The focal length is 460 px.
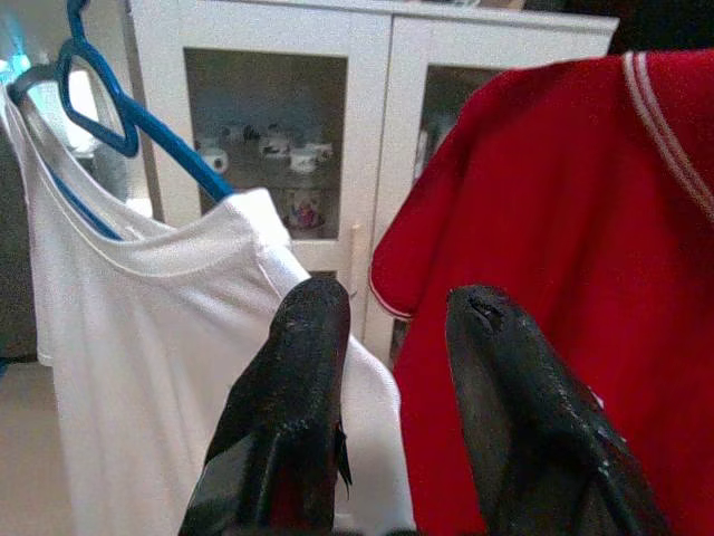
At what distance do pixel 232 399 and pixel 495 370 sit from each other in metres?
0.040

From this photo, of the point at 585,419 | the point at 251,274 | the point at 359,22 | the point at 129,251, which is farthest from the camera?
the point at 359,22

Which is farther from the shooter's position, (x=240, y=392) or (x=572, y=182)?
(x=572, y=182)

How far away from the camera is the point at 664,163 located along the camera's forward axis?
0.229 metres

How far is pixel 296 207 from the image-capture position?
833 millimetres

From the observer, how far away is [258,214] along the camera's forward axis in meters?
0.170

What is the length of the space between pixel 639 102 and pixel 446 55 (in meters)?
0.492

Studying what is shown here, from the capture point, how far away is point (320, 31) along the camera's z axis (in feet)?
2.036

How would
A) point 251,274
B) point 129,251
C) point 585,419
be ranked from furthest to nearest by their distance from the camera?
point 129,251 > point 251,274 > point 585,419

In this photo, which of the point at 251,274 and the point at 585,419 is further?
the point at 251,274

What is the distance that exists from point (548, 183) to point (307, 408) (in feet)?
0.884

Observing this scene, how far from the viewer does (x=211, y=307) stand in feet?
0.643

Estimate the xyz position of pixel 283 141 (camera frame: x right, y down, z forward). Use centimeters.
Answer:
(-13.7, -23.1, 80.5)

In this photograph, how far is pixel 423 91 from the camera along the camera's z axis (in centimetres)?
69.2

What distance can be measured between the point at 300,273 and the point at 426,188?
0.224 metres

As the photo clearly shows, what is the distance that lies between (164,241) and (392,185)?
0.581 metres

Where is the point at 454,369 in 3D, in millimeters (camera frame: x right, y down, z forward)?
(20, 20, 93)

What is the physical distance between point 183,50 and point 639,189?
1.908 ft

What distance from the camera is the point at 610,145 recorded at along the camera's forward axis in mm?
253

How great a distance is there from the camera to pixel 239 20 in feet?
1.941

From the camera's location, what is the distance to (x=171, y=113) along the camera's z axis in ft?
2.038

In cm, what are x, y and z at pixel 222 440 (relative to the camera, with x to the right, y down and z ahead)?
(-1.9, 2.3, 6.2)

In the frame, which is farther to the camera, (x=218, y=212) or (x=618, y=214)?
(x=618, y=214)
